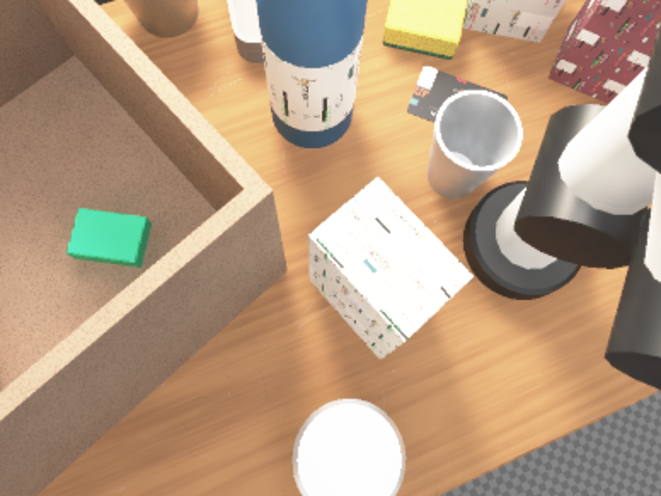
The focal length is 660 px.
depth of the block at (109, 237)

548 millimeters

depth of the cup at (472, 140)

567 millimeters

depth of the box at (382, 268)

415 millimeters

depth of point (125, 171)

585 millimeters

